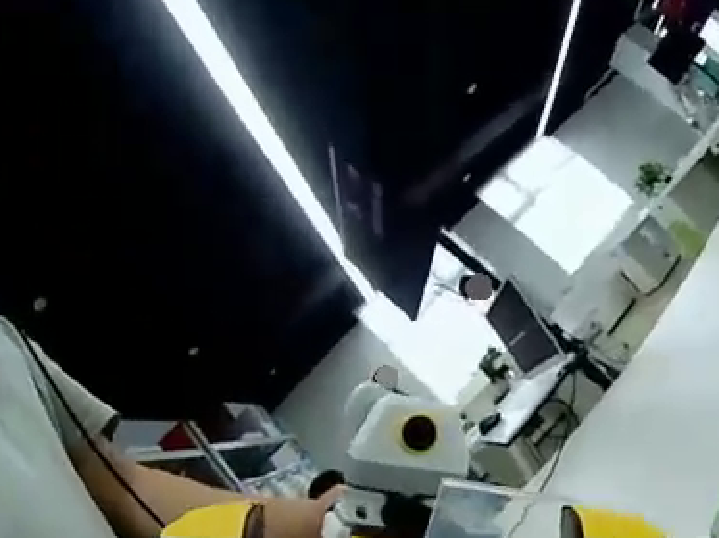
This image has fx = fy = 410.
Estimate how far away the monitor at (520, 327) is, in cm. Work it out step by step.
Actual size ≈ 22.2 cm
Edges: (499, 293), (542, 363)
Size in pixels = √((542 - 499)² + (363 - 293)²) = 82 px
Distance from the camera = focal length × actual size / size in pixels = 410 × 22.2 / 82 = 111.0 cm
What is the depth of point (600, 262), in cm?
446.8
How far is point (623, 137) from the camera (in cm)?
453.9
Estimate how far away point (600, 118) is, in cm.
467.5
